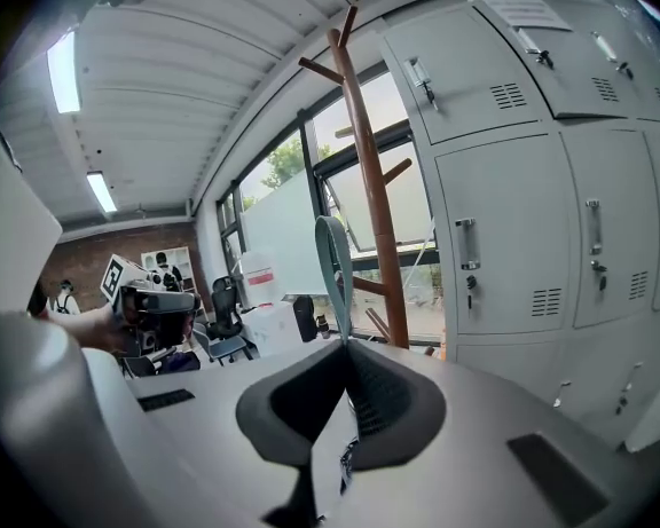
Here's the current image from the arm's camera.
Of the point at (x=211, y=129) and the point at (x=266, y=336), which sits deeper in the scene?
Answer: point at (x=211, y=129)
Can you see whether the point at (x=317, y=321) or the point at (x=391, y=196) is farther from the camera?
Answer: point at (x=317, y=321)
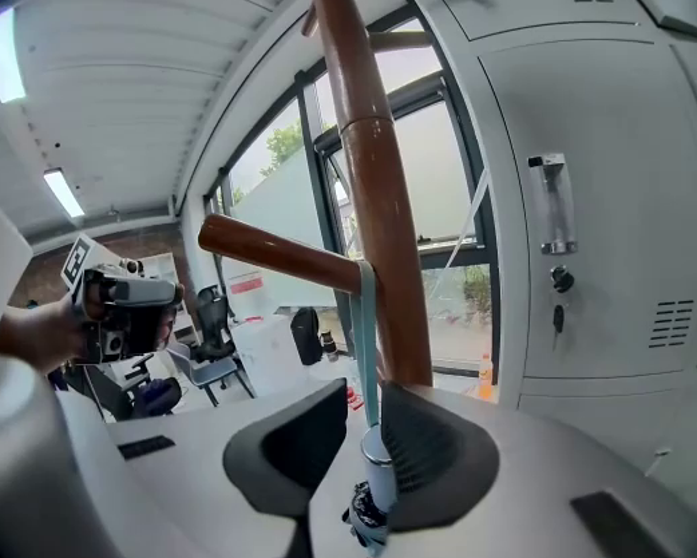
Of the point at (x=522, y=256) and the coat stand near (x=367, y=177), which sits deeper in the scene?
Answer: point at (x=522, y=256)
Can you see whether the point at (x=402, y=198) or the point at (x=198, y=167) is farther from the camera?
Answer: point at (x=198, y=167)
